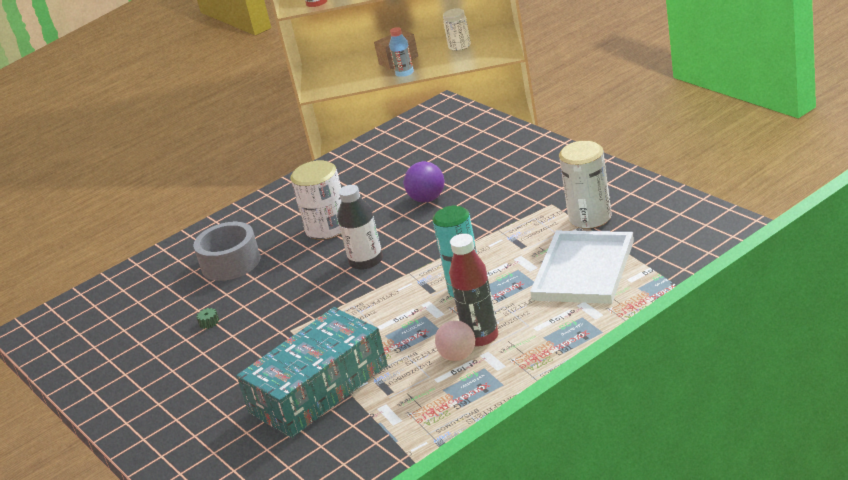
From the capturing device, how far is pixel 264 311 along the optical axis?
6.743 ft

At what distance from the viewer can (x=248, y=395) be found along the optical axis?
182.2 cm

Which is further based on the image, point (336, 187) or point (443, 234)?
point (336, 187)

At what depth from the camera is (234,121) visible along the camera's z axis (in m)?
4.29

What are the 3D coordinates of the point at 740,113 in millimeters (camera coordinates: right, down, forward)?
(870, -348, 3745)

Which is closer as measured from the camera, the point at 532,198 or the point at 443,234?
the point at 443,234

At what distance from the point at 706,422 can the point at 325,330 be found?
52.6 cm

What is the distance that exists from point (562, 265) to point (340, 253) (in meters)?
0.37

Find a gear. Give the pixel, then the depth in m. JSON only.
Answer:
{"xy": [207, 318], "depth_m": 2.037}

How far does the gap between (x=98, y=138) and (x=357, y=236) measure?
8.238ft

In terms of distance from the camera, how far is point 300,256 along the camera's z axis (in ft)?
7.11

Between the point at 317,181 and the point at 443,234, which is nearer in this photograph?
the point at 443,234

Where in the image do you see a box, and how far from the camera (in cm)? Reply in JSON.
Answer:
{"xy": [312, 371], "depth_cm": 179.3}

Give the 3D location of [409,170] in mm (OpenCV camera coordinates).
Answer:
(-24, -113, 2211)

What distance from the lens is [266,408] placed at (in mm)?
1801

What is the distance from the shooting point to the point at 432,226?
217.0 centimetres

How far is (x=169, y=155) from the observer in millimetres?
4178

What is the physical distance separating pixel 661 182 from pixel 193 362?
779 millimetres

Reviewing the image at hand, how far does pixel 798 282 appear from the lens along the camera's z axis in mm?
1711
